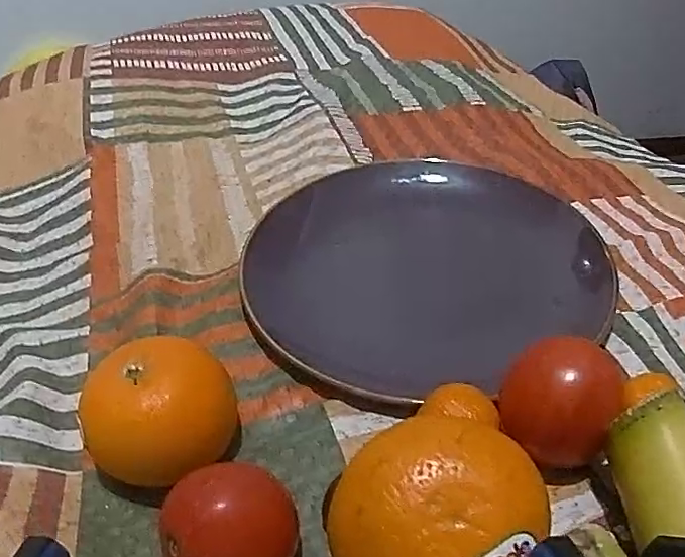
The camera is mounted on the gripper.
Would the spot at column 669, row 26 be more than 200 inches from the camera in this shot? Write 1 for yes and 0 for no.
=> 0
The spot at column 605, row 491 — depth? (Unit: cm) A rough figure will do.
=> Looking through the camera, the spot at column 605, row 491 is about 21 centimetres away.
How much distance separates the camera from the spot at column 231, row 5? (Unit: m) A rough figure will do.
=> The estimated depth of the spot at column 231, row 5 from the camera is 1.29 metres.
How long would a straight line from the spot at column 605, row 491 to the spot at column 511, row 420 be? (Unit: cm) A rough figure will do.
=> The straight-line distance between the spot at column 605, row 491 and the spot at column 511, row 420 is 5 centimetres.
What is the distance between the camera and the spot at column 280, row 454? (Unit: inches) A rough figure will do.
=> Along the camera's viewing axis, the spot at column 280, row 454 is 9 inches out.
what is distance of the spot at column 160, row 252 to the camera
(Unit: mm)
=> The distance between the lens and the spot at column 160, row 252 is 345 millimetres.
